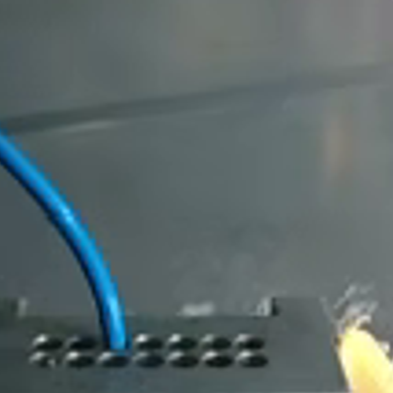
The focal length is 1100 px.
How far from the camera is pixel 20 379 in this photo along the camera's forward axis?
11.2 cm

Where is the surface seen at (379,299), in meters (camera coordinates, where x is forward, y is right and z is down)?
(0.269, 0.044, 0.025)

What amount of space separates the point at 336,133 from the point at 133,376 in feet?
0.518

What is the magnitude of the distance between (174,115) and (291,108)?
28 millimetres

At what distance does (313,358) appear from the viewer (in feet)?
0.378

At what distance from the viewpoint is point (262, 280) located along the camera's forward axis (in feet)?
0.888

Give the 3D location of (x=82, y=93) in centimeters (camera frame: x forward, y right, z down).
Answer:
(26.5, -2.7, -2.5)

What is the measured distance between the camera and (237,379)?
0.111 metres

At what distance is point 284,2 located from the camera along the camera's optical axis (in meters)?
0.257

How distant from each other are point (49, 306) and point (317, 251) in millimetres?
68

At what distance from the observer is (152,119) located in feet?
0.868

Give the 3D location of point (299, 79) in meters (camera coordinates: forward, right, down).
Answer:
(0.260, 0.024, -0.027)

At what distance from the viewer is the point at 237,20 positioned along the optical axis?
0.848 feet

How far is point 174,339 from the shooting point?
11.8 centimetres

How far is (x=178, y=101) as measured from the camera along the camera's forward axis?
0.864 ft

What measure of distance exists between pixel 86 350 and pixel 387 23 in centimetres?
16.0
